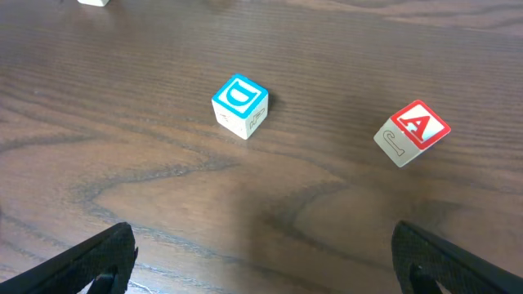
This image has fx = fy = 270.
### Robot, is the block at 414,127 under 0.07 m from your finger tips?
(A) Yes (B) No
B

